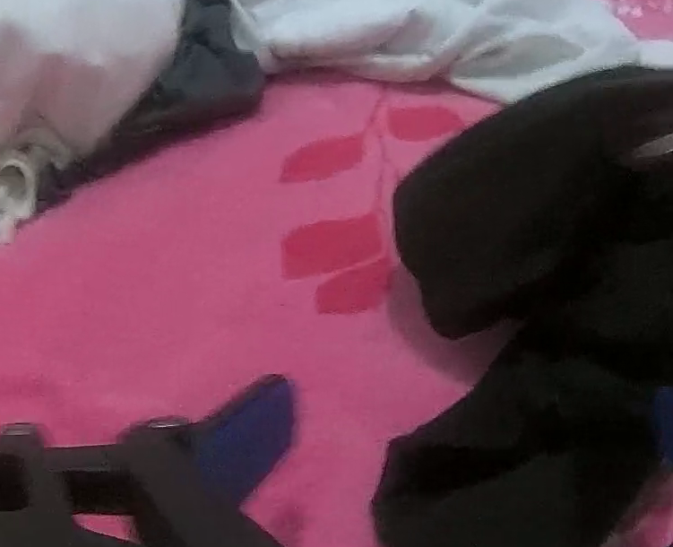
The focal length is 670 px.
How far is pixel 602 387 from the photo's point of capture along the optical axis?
0.171m

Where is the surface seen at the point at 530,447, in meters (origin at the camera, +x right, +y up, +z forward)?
(0.050, -0.047, 0.170)

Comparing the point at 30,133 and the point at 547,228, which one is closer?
the point at 547,228

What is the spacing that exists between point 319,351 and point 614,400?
0.112 meters

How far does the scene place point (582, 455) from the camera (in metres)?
0.162

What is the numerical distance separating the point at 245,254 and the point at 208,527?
22.7 centimetres

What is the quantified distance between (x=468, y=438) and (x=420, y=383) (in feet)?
0.170

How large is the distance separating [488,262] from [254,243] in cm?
13.0

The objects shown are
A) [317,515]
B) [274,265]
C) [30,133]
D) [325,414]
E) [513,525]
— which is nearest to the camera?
[513,525]

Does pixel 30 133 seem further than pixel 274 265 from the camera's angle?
Yes

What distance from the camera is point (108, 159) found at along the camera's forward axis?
391mm

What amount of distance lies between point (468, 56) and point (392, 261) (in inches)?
7.76

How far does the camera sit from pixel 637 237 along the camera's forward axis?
0.625ft

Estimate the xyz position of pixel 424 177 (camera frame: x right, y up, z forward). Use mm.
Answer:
(32, 35, 245)

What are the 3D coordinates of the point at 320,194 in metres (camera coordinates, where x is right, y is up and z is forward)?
(-0.009, 0.040, 0.341)

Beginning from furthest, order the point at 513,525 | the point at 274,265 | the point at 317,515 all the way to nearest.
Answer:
the point at 274,265, the point at 317,515, the point at 513,525

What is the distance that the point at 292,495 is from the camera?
0.629 feet

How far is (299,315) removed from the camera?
0.263 metres

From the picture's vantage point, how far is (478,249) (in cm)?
21.5

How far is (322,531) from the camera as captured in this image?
180 millimetres

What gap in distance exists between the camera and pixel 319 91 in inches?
17.37

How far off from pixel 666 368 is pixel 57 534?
15.4 centimetres

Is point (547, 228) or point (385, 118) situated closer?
point (547, 228)
